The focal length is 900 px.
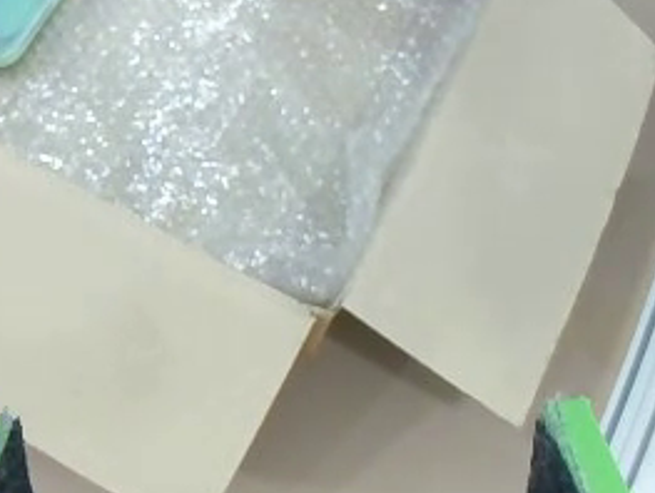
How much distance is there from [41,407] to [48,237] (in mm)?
85

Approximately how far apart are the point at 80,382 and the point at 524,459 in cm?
24.5

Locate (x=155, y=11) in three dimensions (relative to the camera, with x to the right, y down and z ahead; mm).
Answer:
(-105, -145, 535)

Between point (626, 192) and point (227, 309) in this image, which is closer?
point (227, 309)

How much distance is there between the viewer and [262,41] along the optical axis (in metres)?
0.536

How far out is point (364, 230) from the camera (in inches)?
18.73

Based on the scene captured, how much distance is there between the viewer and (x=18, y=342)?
418mm

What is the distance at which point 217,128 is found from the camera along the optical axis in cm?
51.7

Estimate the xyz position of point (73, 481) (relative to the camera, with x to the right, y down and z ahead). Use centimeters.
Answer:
(-13.4, 12.8, 46.0)

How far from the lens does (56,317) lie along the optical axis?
1.355ft

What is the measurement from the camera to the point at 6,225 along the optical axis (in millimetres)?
408

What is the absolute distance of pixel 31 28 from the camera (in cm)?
50.6

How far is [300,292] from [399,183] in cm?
10.8

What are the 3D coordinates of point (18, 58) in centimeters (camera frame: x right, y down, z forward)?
(-18.4, -11.2, 51.0)

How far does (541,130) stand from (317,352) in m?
0.169

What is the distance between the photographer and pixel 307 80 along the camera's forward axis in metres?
0.532

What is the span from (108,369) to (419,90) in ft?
0.769

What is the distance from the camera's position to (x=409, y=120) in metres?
0.499

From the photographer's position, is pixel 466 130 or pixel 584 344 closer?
pixel 466 130

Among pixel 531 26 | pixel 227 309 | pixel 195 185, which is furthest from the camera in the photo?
pixel 195 185

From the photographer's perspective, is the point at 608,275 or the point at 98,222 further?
the point at 608,275

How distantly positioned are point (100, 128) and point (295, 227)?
0.417ft

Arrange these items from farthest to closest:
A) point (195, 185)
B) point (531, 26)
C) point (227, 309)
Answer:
point (195, 185) > point (531, 26) > point (227, 309)
